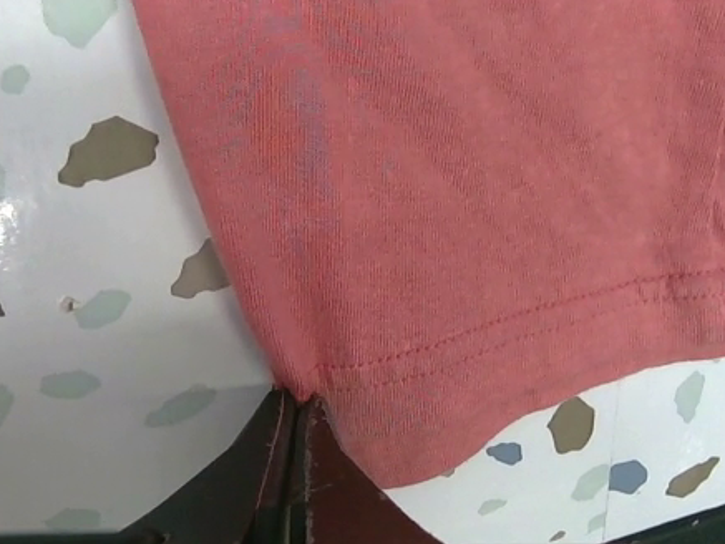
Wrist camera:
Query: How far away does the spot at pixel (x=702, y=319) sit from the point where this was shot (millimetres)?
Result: 171 mm.
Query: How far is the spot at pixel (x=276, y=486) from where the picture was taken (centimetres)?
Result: 8.9 cm.
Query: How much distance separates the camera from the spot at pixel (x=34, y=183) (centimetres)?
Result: 11.7 cm.
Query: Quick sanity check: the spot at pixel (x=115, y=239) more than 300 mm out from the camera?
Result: No.
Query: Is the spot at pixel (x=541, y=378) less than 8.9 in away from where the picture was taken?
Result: Yes.
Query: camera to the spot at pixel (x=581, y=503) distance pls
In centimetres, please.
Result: 19.3 cm.
